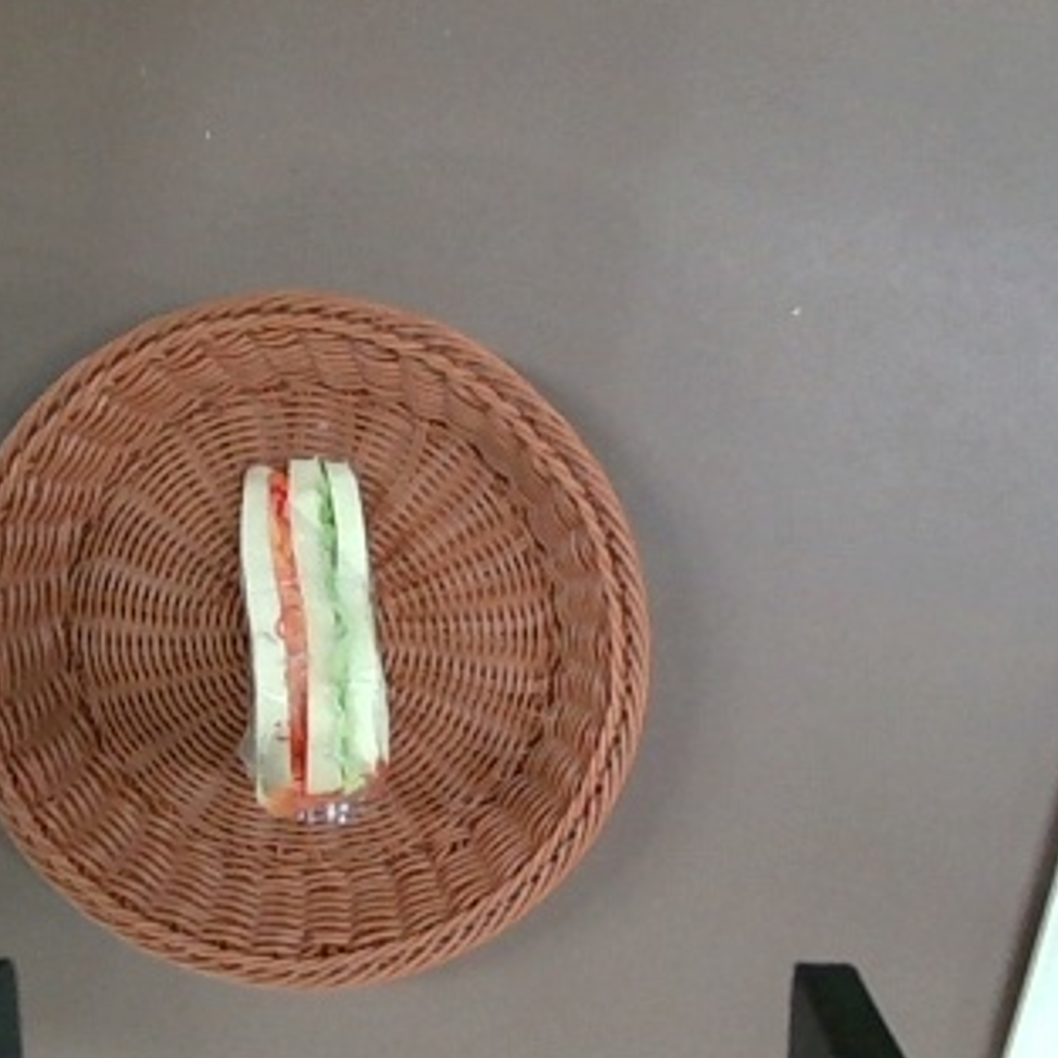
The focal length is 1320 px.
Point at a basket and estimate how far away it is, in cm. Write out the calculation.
Pixel: (99, 816)
Opposite edges: (297, 299), (297, 985)
Apparent size = 985 - 299 = 686 px
Physical size ≈ 28.9 cm
Depth = focal length * physical size / apparent size = 1320 * 28.9 / 686 = 55.6 cm
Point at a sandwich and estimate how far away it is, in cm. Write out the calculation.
Pixel: (312, 637)
Opposite edges: (250, 642), (375, 635)
Apparent size = sqrt((375 - 250)^2 + (642 - 635)^2) = 125 px
Physical size ≈ 4.8 cm
Depth = focal length * physical size / apparent size = 1320 * 4.8 / 125 = 50.7 cm
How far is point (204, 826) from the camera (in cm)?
59.3
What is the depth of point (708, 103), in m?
0.561
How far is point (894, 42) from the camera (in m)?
0.556
